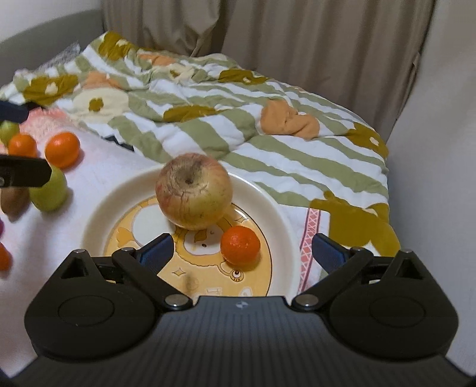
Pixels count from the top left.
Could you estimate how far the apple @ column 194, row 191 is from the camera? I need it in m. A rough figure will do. 0.18 m
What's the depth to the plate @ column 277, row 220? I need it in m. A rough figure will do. 0.21 m
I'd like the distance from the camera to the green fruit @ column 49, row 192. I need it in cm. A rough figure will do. 18 cm
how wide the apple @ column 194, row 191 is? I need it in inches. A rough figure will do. 3 in
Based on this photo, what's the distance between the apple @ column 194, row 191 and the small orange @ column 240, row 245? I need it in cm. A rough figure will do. 6 cm
